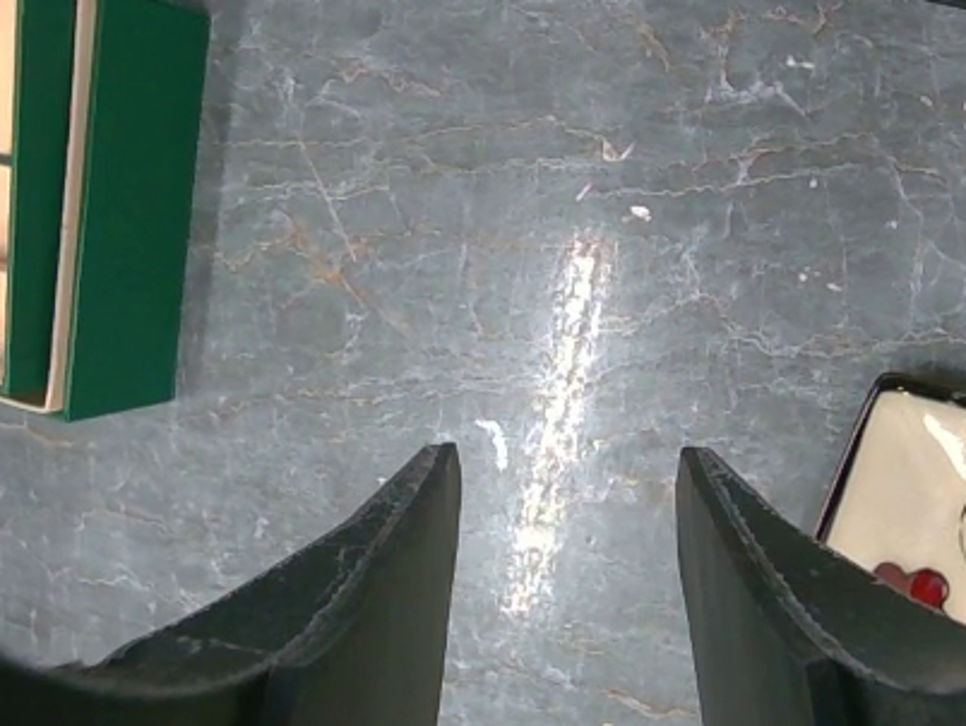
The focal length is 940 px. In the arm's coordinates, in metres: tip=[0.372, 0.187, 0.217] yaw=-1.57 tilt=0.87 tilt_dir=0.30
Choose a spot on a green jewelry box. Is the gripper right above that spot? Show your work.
Green jewelry box: at (10, 97)
Spot straight below the gripper: (758, 366)
Error right in the picture ~ -0.255 m
Error up in the picture ~ 0.100 m
Picture right, in the arm's axes = (cos(yaw), sin(yaw)) = (cos(-1.57), sin(-1.57)) = (0.001, -1.000)
Picture up, in the arm's axes = (-sin(yaw), cos(yaw)) = (1.000, 0.001)
Move = error right * picture right + error up * picture up = -0.255 * (0.001, -1.000) + 0.100 * (1.000, 0.001) = (0.100, 0.255) m
Goal = tip + move = (0.372, 0.187) + (0.100, 0.255) = (0.472, 0.442) m
Distance to move = sqrt(0.100**2 + 0.255**2) = 0.274 m
Lined up (within 0.02 m)? 0.274 >= 0.02, so no
